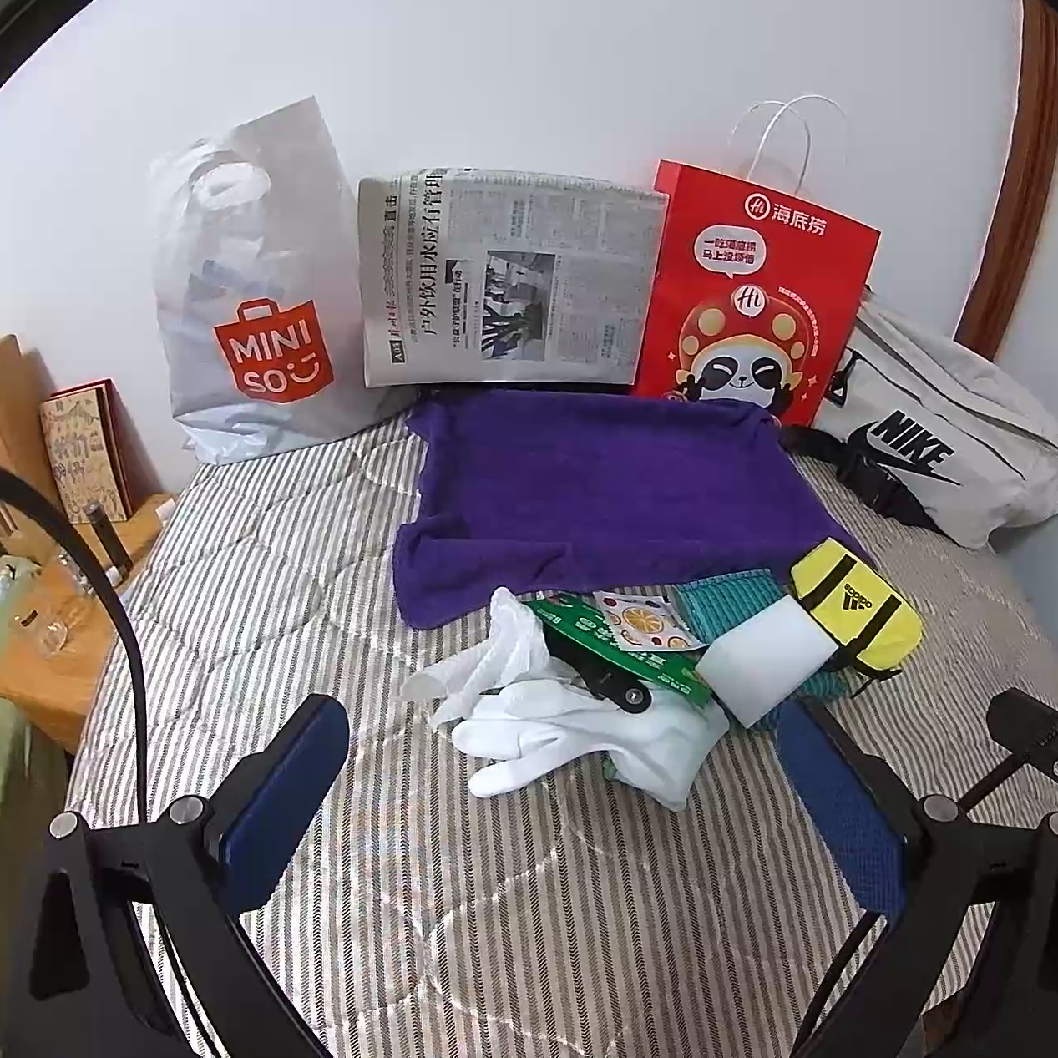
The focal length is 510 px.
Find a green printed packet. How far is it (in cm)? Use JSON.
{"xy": [570, 615], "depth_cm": 31.6}
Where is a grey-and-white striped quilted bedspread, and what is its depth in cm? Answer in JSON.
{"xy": [565, 916], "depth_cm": 20.9}
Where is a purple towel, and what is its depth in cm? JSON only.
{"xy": [542, 490], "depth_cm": 42.4}
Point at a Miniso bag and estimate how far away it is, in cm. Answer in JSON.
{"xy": [260, 313], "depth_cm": 30.2}
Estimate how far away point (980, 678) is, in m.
0.339
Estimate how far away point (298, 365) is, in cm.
35.4
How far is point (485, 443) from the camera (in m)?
0.450
